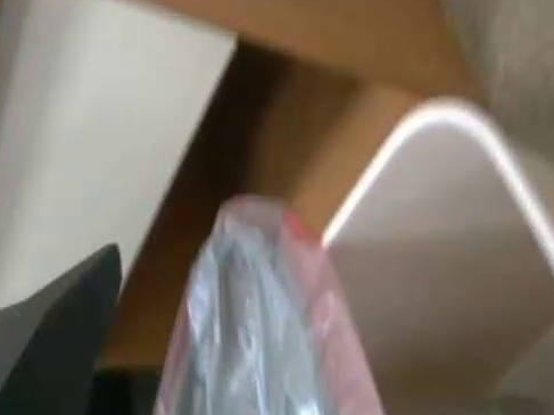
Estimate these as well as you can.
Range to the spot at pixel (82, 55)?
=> ~0.352 meters
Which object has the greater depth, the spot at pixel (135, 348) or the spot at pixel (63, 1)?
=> the spot at pixel (135, 348)
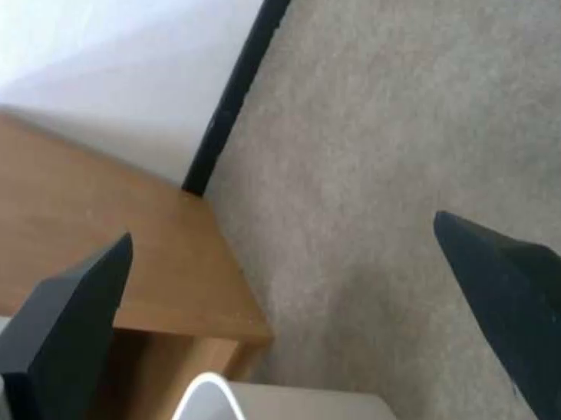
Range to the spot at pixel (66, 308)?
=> ~0.084 meters
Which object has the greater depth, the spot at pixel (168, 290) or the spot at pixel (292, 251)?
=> the spot at pixel (292, 251)
